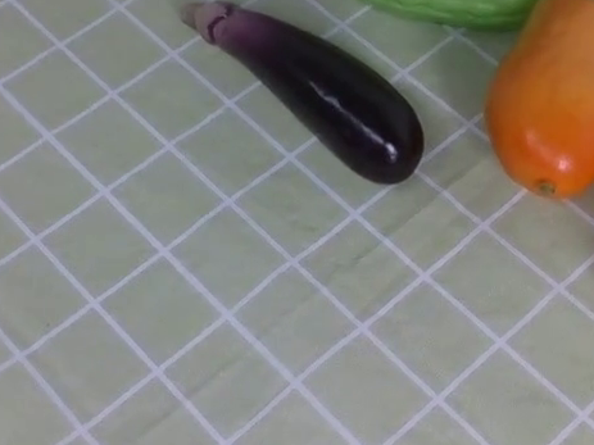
Prompt: I'm about to grab the eggplant at pixel (338,96). How wide is it?
Response: About 38 millimetres.

Prompt: Depth of the eggplant at pixel (338,96) from the viewer?
Response: About 557 millimetres.

